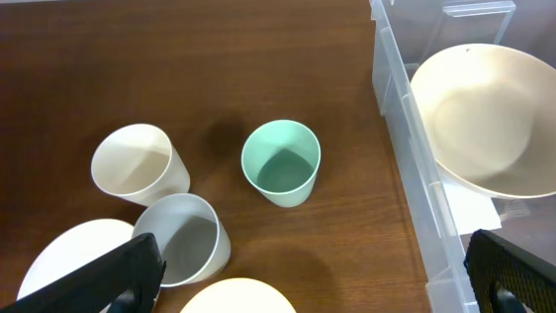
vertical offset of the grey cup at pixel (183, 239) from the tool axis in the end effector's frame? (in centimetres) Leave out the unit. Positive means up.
-17.9
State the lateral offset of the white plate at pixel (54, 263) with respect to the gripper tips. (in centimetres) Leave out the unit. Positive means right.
-25.8
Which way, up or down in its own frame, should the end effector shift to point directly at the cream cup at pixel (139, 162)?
down
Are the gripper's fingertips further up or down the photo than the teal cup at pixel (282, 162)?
down
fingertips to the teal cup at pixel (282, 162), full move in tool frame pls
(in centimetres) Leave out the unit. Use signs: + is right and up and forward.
-4.1, -12.6, 26.0
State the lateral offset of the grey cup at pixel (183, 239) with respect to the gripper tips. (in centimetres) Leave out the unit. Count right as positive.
-14.3
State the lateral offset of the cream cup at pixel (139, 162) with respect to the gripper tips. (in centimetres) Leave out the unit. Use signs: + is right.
-20.2
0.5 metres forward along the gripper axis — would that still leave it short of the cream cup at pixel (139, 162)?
no
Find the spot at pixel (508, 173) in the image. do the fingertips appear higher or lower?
lower
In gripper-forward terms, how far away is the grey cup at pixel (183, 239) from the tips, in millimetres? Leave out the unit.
189
